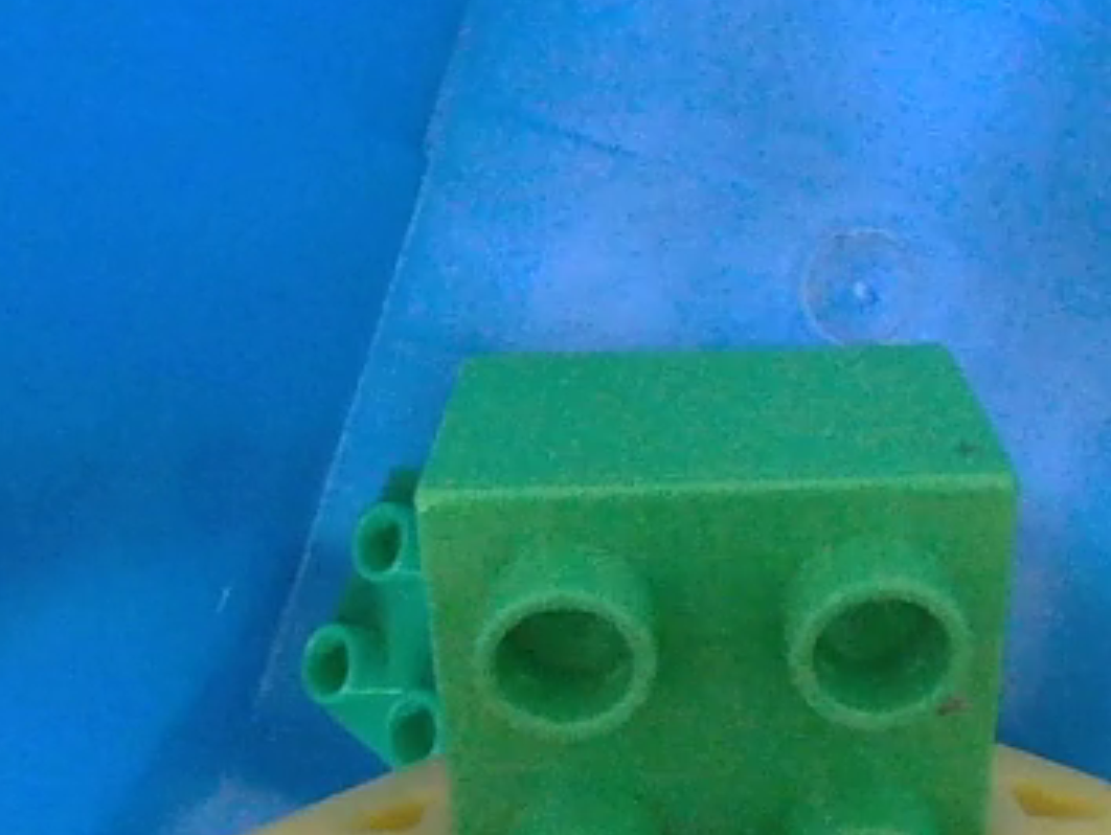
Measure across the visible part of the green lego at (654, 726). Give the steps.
True size ≈ 3.1 cm
Edges: (453, 726), (993, 726)
Apparent size = 993 - 453 = 540 px
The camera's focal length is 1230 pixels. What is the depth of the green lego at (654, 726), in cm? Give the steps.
Distance = focal length × true size / apparent size = 1230 × 3.1 / 540 = 7.1 cm
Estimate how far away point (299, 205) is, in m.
0.14
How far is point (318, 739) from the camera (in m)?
0.17
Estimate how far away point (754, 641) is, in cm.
6.7
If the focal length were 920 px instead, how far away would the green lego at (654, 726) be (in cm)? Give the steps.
Distance = focal length × true size / apparent size = 920 × 3.1 / 540 = 5.3 cm
